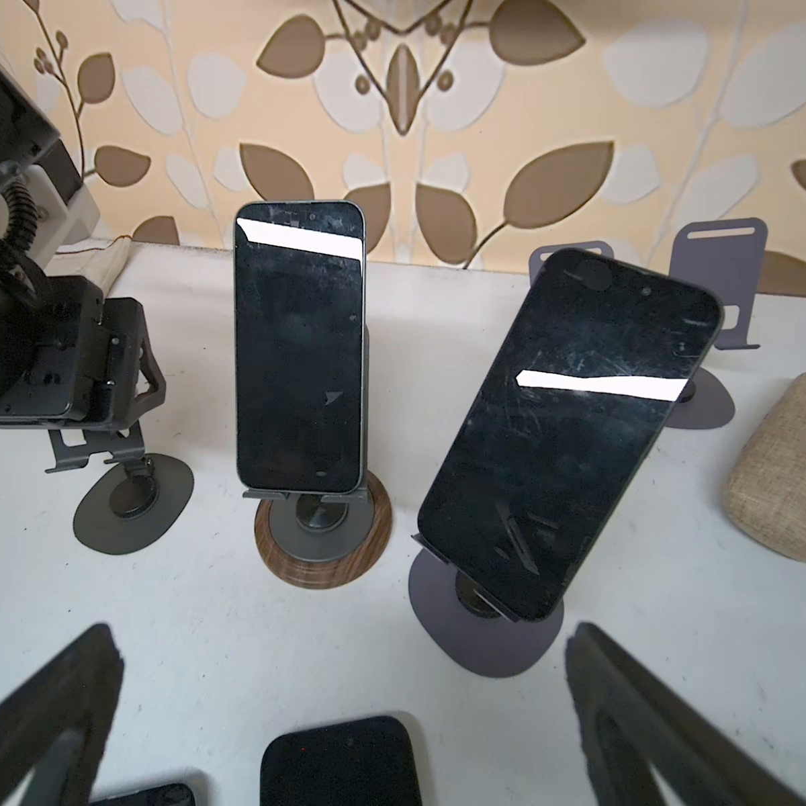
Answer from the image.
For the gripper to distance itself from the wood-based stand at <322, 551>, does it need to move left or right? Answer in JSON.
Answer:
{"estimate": "right"}
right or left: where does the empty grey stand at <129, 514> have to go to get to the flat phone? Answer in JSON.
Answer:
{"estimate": "right"}
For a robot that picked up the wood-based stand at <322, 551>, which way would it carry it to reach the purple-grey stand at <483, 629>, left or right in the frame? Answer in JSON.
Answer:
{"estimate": "right"}
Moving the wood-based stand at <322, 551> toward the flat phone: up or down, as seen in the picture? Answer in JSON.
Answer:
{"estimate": "down"}
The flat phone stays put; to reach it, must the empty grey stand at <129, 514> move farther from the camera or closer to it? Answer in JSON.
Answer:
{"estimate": "closer"}
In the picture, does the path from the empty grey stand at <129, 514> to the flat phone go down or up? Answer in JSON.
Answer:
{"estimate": "down"}
